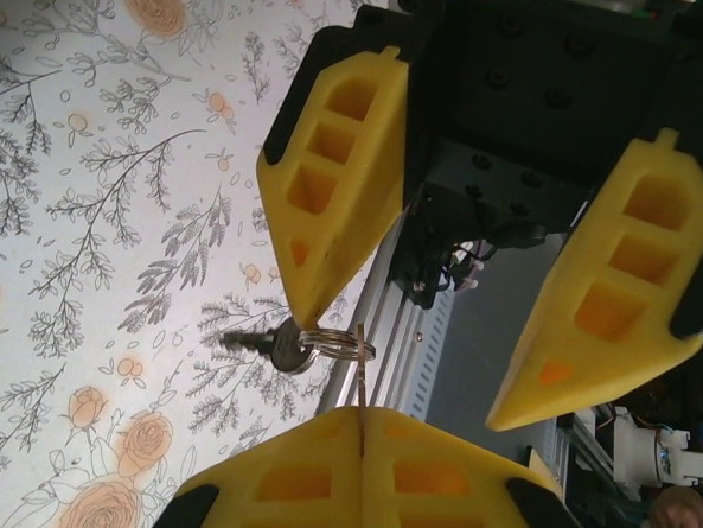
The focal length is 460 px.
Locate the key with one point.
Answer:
(285, 347)

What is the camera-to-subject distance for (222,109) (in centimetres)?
31.1

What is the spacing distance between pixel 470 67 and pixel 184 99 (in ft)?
0.729

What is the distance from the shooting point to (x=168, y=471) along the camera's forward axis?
0.844ft

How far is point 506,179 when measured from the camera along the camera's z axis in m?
0.144

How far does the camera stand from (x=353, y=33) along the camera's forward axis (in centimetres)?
11.2

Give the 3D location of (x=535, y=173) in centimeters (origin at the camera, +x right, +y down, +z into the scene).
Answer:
(5.4, -2.7, 13.6)

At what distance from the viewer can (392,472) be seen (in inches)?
2.66

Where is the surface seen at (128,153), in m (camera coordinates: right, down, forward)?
(-0.125, -0.062, 0.258)

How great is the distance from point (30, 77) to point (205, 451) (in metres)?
0.222

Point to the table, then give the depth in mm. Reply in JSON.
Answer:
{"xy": [88, 212], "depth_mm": 239}

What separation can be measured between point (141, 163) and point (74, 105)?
0.141ft

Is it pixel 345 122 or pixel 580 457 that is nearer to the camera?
pixel 345 122

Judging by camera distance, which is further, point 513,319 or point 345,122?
point 513,319

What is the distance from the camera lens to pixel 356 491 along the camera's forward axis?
0.062 m

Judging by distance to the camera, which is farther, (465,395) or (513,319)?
(513,319)

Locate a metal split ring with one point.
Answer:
(331,341)

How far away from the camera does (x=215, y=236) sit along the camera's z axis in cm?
29.6

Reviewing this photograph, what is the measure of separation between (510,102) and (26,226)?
219mm

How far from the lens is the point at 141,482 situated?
0.245 meters
